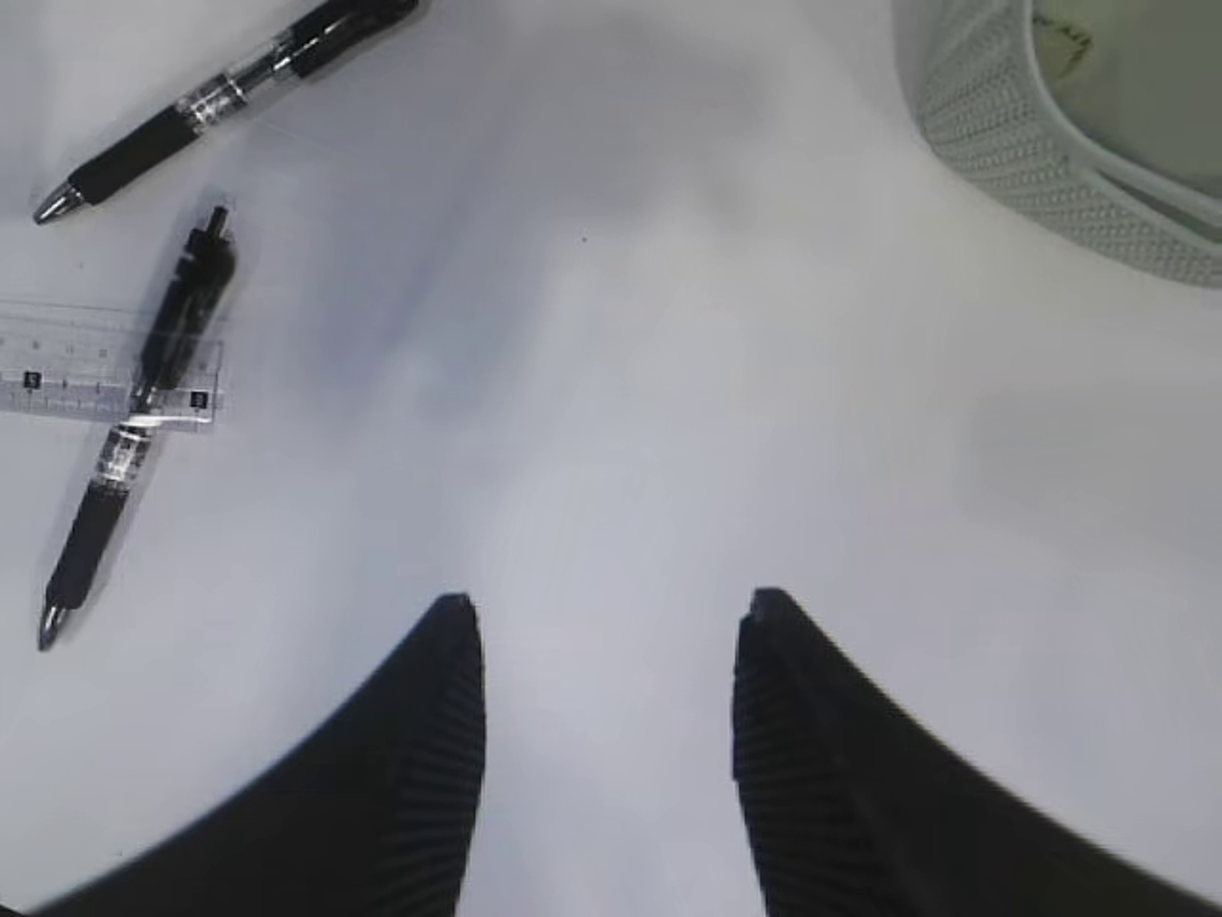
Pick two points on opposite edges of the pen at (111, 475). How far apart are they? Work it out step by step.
Real size ≈ 14.1 cm
Edge pixels: (38, 638), (225, 226)
Size in the image = √((225 - 38)² + (638 - 226)²) = 452 px
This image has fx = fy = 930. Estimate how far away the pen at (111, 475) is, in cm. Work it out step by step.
Depth = focal length · real size / size in the image = 930 · 14.1 / 452 = 29.0 cm
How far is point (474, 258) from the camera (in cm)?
30.9
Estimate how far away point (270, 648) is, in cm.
30.7
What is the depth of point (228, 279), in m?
0.298
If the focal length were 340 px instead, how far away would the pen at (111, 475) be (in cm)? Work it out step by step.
Depth = focal length · real size / size in the image = 340 · 14.1 / 452 = 10.6 cm
